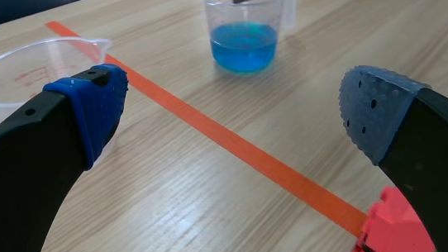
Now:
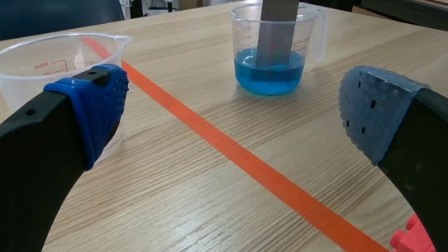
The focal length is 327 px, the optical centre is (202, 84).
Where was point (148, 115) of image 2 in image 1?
[134, 107]
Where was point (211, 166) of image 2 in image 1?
[203, 154]
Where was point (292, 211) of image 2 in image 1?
[281, 188]
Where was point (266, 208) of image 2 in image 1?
[259, 189]
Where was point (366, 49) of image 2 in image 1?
[333, 10]
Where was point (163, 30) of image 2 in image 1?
[131, 7]
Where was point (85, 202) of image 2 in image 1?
[92, 207]
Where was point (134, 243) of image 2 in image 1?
[146, 240]
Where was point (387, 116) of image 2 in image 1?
on the gripper
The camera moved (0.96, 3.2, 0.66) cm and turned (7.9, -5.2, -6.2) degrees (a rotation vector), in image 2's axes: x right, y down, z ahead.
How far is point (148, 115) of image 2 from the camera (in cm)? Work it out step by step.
Match in image 1: (134, 107)
Lens distortion: small
With the camera's turn undone = (134, 107) rotated by (-7.9, 5.2, 6.2) degrees = (159, 146)
Parallax in y = 146 − 115 = 31 px
Pixels from centre = 146 − 84 = 62 px
Depth = (focal length × move down − pixels from centre × move ahead) / parallax = (327 × 3.2 − 62 × 0.66) / 31 = (1046.4 − 40.92) / 31 = 1005.48 / 31 = 32.4 cm
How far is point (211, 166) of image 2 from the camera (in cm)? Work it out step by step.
Match in image 1: (203, 154)
Lens distortion: small
With the camera's turn undone = (203, 154) rotated by (-7.9, 5.2, 6.2) degrees = (223, 205)
Parallax in y = 205 − 166 = 39 px
Pixels from centre = 205 − 84 = 121 px
Depth = (focal length × move down − pixels from centre × move ahead) / parallax = (327 × 3.2 − 121 × 0.66) / 39 = (1046.4 − 79.86) / 39 = 966.54 / 39 = 24.8 cm
